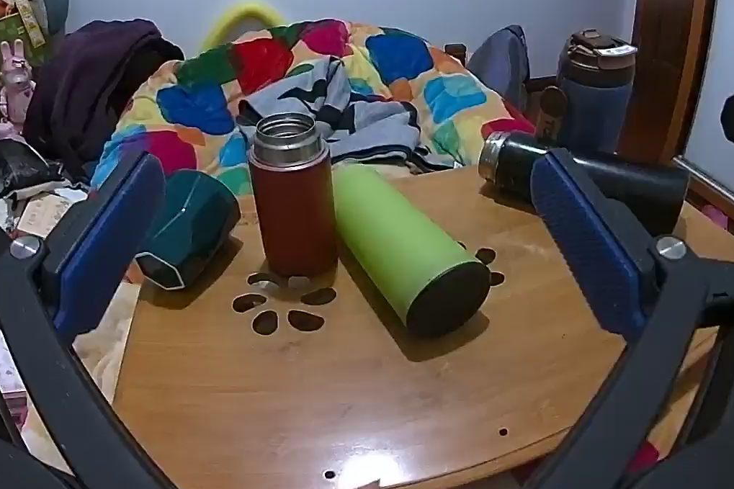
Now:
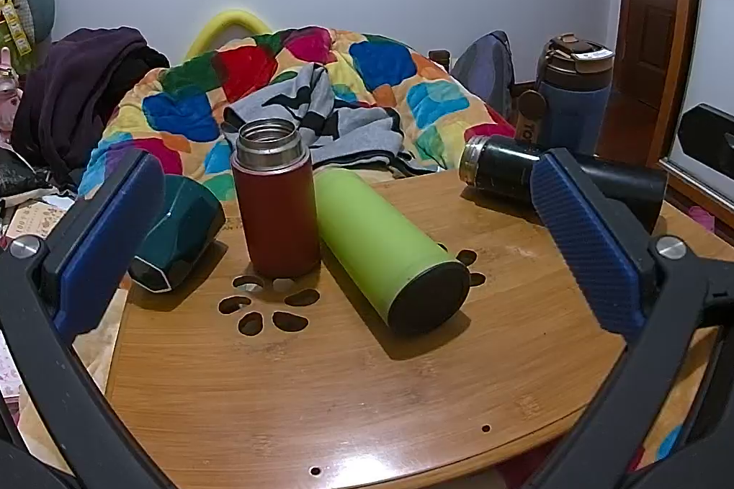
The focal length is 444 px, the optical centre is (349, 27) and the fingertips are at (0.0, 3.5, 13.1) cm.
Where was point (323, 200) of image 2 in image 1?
[341, 196]
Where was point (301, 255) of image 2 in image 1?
[317, 252]
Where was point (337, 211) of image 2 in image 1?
[355, 207]
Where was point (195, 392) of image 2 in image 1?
[207, 392]
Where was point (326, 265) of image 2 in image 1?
[344, 263]
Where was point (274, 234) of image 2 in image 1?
[289, 231]
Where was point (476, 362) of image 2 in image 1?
[495, 365]
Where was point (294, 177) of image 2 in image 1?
[313, 173]
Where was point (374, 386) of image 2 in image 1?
[391, 389]
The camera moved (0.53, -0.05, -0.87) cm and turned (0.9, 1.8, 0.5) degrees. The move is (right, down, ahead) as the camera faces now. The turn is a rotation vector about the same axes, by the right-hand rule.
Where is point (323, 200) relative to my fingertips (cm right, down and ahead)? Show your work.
Match in image 1: (341, 196)
Lens distortion: small
Without the rotation = (341, 196) rotated by (-0.9, -1.8, -0.5) degrees = (328, 204)
Parallax in x = 328 − 323 = 5 px, too small to triangulate
Depth ≈ 35.3 cm
Right of the camera ≈ -2.2 cm
Down from the camera ≈ 14.6 cm
Offset = (right, down, depth) − fingertips = (-2.2, 14.6, 35.3) − (0.0, 3.5, 13.1) = (-2.2, 11.1, 22.2) cm
Between the fingers? no
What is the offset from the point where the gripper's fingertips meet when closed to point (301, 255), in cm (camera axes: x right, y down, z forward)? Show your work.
Match in image 1: (317, 252)
Lens distortion: too large to triangulate
Depth ≈ 31.9 cm
Right of the camera ≈ -3.8 cm
Down from the camera ≈ 18.2 cm
Offset = (right, down, depth) − fingertips = (-3.8, 18.2, 31.9) − (0.0, 3.5, 13.1) = (-3.8, 14.7, 18.8) cm
Between the fingers? no
